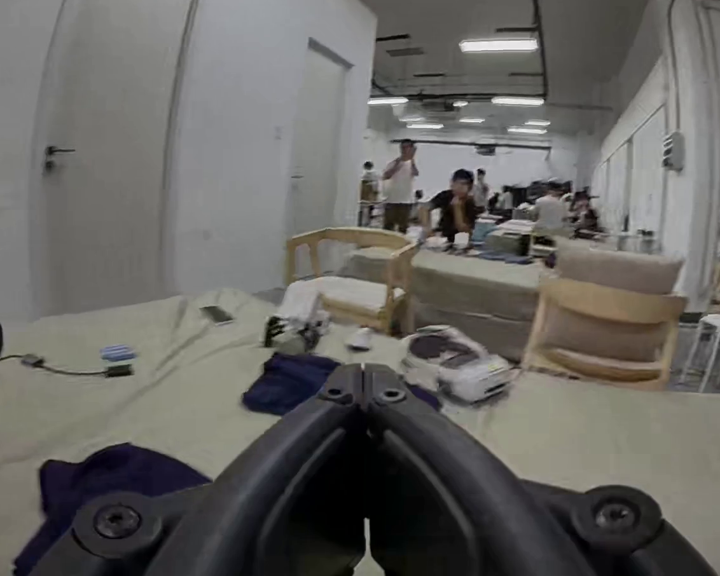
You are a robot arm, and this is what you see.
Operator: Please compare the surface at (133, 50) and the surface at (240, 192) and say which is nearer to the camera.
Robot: The surface at (133, 50).
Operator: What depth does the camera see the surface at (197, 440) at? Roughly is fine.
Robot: 57 centimetres.
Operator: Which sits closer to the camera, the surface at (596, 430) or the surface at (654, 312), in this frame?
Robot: The surface at (596, 430).
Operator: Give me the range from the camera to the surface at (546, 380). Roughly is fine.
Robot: 90 centimetres.
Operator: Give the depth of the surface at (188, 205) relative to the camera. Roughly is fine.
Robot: 217 centimetres.
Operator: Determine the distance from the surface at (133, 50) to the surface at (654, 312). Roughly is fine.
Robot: 273 centimetres.
